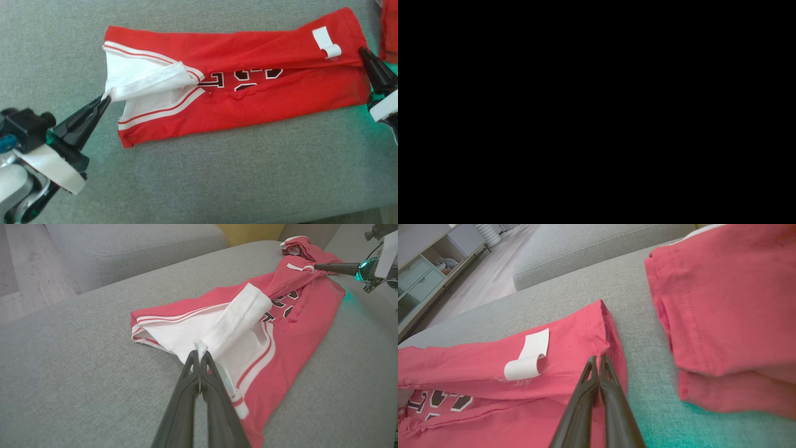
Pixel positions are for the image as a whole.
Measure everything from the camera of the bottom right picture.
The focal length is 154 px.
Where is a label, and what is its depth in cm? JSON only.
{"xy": [528, 361], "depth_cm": 11.9}
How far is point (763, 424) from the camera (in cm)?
7.8
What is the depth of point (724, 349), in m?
0.080
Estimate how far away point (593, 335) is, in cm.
11.9
